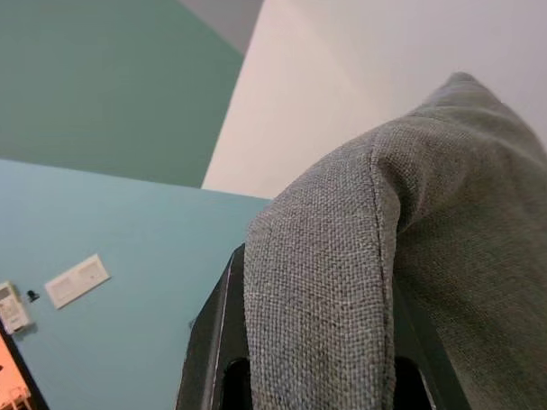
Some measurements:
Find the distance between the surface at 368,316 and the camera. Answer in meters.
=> Roughly 0.061 m.
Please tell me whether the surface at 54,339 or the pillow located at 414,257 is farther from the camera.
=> The surface at 54,339.
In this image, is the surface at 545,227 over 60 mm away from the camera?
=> Yes.
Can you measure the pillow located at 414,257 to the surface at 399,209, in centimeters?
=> Roughly 2.6 cm.
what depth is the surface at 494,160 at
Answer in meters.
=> Roughly 0.114 m.
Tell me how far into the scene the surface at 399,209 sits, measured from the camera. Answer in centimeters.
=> Roughly 7.8 cm.
